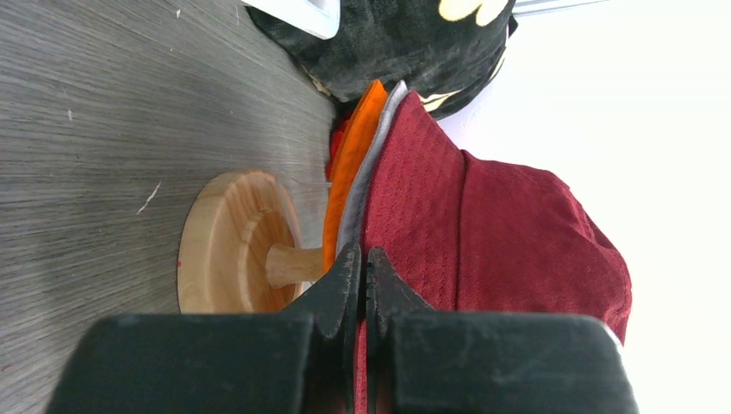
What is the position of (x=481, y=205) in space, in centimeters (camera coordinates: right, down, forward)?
(6.4, -0.2, 20.4)

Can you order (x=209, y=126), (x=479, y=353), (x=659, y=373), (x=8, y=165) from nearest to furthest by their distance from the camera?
(x=479, y=353) < (x=8, y=165) < (x=209, y=126) < (x=659, y=373)

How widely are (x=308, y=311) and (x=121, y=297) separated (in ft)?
0.488

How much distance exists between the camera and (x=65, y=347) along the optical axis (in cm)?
15.4

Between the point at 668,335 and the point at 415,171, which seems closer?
the point at 415,171

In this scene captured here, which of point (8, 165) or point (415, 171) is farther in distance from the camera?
point (415, 171)

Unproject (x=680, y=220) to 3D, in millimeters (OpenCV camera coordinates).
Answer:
(669, 23, 781)

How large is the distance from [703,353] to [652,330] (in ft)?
0.328

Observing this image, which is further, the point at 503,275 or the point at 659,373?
the point at 659,373

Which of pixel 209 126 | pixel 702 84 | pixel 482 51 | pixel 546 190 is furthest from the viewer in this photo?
pixel 702 84

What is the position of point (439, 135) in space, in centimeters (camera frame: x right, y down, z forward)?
(4.3, -4.3, 21.9)

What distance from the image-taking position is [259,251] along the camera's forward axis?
0.268 metres

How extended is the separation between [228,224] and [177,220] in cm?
3.1

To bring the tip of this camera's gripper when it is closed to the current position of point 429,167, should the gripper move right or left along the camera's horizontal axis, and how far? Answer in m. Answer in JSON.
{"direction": "right", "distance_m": 0.037}

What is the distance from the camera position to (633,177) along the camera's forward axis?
791 mm

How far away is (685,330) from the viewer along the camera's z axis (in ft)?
2.602

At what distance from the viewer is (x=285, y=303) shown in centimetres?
30.2

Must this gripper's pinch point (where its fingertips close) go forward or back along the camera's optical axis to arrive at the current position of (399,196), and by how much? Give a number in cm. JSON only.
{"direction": "forward", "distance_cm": 2.8}

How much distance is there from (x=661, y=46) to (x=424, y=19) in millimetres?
696

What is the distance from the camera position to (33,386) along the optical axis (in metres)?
0.141

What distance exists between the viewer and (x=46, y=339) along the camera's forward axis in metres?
0.147

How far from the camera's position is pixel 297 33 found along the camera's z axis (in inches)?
14.16

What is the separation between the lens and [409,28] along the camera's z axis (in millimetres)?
368

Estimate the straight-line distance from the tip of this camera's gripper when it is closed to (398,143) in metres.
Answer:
0.069

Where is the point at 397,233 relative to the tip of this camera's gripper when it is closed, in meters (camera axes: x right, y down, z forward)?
(0.017, -0.007, 0.019)

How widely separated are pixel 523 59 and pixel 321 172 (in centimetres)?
58.0

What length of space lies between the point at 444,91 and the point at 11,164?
1.715 feet
